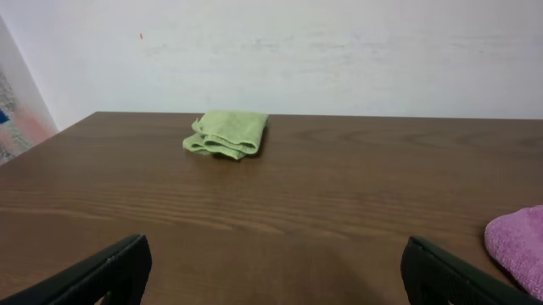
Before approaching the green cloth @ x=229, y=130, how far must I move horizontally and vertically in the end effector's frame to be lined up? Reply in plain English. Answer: The alignment correction needed for the green cloth @ x=229, y=130 in gripper coordinates is 7.7 cm left and 10.4 cm down.
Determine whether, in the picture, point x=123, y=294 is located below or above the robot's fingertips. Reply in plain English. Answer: Point x=123, y=294 appears below the robot's fingertips in the picture.
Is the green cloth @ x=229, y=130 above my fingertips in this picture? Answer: Yes.
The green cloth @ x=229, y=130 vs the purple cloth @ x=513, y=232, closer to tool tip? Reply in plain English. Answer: The fingertips lie closer to one of the green cloth @ x=229, y=130 and the purple cloth @ x=513, y=232: the purple cloth.
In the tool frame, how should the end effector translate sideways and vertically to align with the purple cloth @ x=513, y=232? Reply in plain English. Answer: The in-plane displacement from the gripper axis to the purple cloth @ x=513, y=232 amounts to 27.2 cm right and 14.4 cm down.
